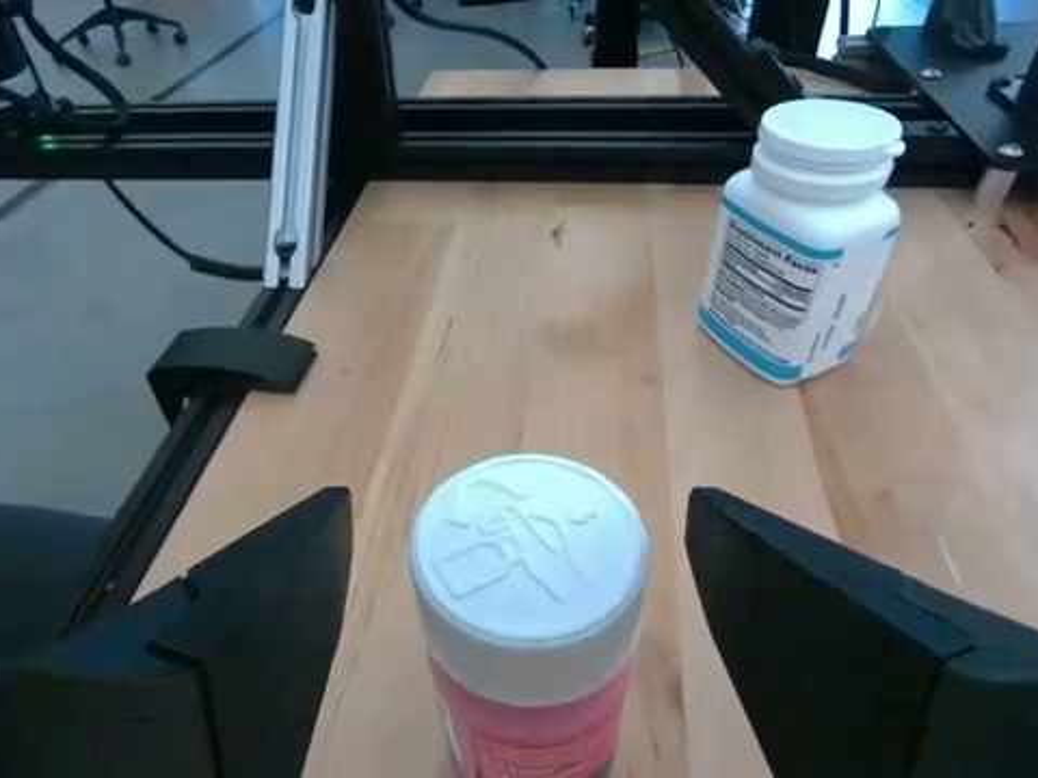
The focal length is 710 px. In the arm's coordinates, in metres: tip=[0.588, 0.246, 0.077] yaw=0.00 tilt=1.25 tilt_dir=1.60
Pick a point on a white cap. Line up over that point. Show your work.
White cap: at (533, 539)
Going straight down, the gripper lands at: (529, 528)
Error right in the image: about 0.001 m
Error up in the image: about -0.002 m
Image right, in the arm's axes = (cos(yaw), sin(yaw)) = (cos(0.00), sin(0.00)) = (1.000, 0.000)
Image up, in the arm's axes = (-sin(yaw), cos(yaw)) = (0.000, 1.000)
Move = error right * image right + error up * image up = 0.001 * (1.000, 0.000) + (-0.002) * (0.000, 1.000) = (0.001, -0.002) m
Goal = tip + move = (0.588, 0.246) + (0.001, -0.002) = (0.589, 0.244) m
Length of the move = sqrt(0.001^2 + (-0.002)^2) = 0.002 m
Lined up to begin with (within 0.02 m)? 0.002 < 0.02, so yes
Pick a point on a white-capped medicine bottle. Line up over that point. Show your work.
White-capped medicine bottle: at (809, 212)
Going straight down, the gripper lands at: (529, 528)
Error right in the image: about 0.093 m
Error up in the image: about 0.123 m
Image right, in the arm's axes = (cos(yaw), sin(yaw)) = (cos(0.00), sin(0.00)) = (1.000, 0.000)
Image up, in the arm's axes = (-sin(yaw), cos(yaw)) = (0.000, 1.000)
Move = error right * image right + error up * image up = 0.093 * (1.000, 0.000) + 0.123 * (0.000, 1.000) = (0.093, 0.123) m
Goal = tip + move = (0.588, 0.246) + (0.093, 0.123) = (0.681, 0.369) m
Length of the move = sqrt(0.093^2 + 0.123^2) = 0.154 m
Lined up to begin with (within 0.02 m)? 0.154 >= 0.02, so no
